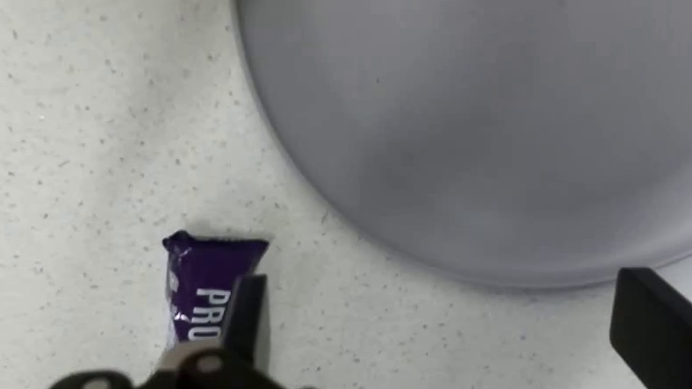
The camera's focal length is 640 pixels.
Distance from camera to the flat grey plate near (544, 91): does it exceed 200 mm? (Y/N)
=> Y.
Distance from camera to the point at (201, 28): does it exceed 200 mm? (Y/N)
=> Y.
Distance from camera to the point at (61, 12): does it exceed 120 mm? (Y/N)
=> Y.
